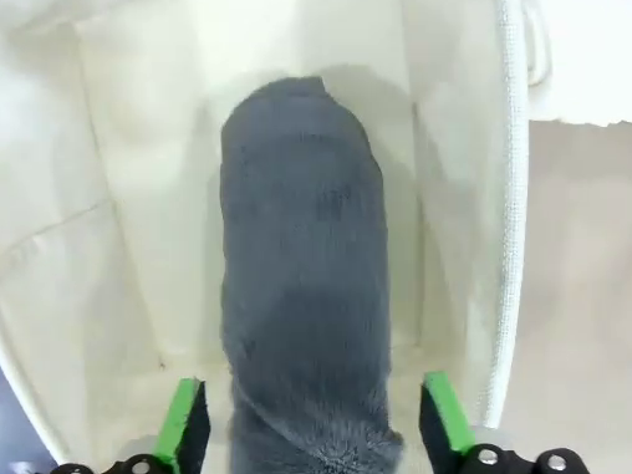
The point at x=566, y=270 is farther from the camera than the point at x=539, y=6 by 0.126 metres.
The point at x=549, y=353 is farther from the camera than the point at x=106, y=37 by 0.089 metres.
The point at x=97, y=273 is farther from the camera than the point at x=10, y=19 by 0.084 metres.
